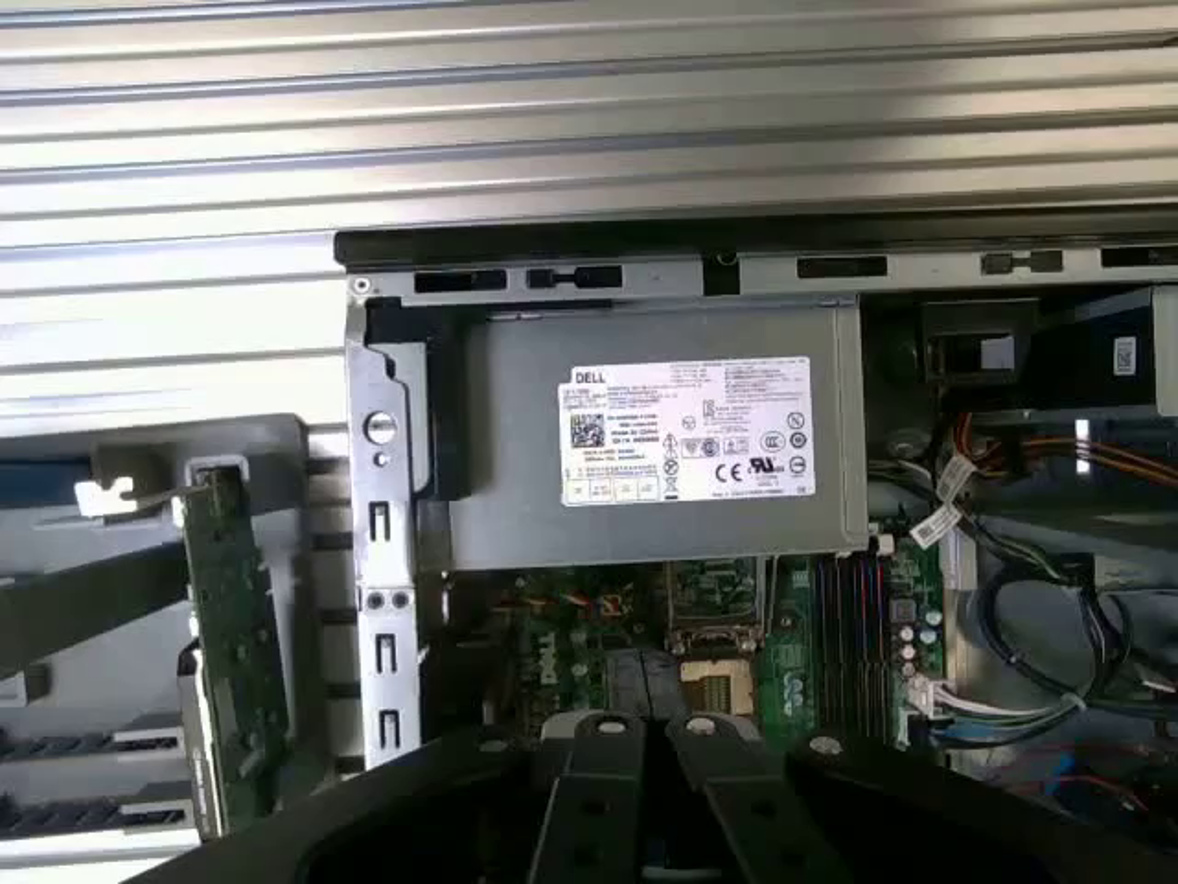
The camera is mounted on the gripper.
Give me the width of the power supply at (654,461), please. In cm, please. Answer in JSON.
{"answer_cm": 7.7}
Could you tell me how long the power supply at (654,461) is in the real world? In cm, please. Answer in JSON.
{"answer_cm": 12.0}
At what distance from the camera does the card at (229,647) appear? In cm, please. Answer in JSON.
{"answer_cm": 31.4}
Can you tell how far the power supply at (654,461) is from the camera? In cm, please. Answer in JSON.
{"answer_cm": 22.2}
